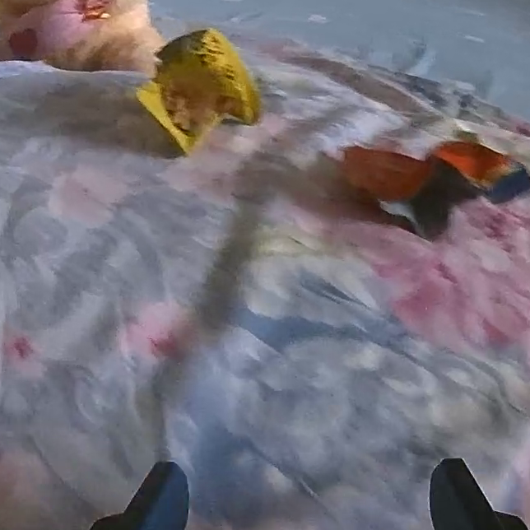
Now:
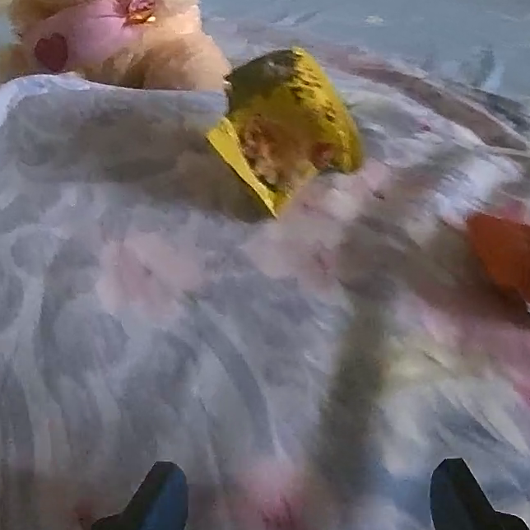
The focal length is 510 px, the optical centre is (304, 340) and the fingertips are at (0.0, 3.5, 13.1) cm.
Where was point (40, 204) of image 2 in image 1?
[9, 153]
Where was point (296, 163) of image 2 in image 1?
[204, 113]
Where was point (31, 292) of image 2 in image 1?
out of view
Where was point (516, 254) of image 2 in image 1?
[378, 171]
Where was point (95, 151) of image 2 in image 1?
[54, 116]
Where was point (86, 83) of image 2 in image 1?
[50, 68]
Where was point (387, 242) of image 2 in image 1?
[272, 167]
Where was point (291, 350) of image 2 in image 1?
[186, 235]
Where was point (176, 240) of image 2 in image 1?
[109, 171]
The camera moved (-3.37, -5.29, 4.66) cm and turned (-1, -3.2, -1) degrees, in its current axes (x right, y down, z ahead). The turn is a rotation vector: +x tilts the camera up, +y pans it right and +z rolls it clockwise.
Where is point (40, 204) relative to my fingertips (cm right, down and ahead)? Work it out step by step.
Match in image 1: (9, 153)
Lens distortion: too large to triangulate
Estimated depth ≈ 20.3 cm
Right of the camera ≈ -11.9 cm
Down from the camera ≈ -6.2 cm
Offset = (right, down, depth) − fingertips = (-11.9, -6.2, 20.3) − (0.0, 3.5, 13.1) = (-11.9, -9.7, 7.2) cm
Would the fingertips close on that exact spot? no
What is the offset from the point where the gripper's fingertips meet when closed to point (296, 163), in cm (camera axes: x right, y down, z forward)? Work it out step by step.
Match in image 1: (204, 113)
Lens distortion: too large to triangulate
Estimated depth ≈ 20.5 cm
Right of the camera ≈ -0.4 cm
Down from the camera ≈ -7.4 cm
Offset = (right, down, depth) − fingertips = (-0.4, -7.4, 20.5) − (0.0, 3.5, 13.1) = (-0.4, -10.9, 7.4) cm
Would the fingertips close on that exact spot? no
